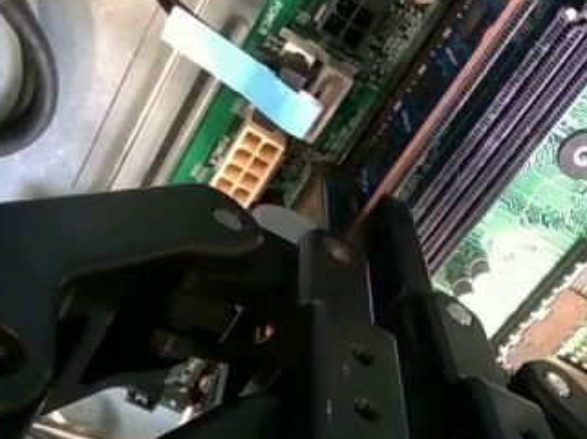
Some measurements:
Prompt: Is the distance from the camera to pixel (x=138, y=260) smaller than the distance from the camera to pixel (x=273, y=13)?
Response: yes

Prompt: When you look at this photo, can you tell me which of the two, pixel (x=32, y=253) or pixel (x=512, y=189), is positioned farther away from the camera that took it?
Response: pixel (x=512, y=189)

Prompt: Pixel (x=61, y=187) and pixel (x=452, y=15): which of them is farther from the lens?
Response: pixel (x=61, y=187)

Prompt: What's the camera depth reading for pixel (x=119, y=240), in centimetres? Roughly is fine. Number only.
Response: 9

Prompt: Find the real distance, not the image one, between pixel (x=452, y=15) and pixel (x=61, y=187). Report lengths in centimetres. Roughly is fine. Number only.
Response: 11

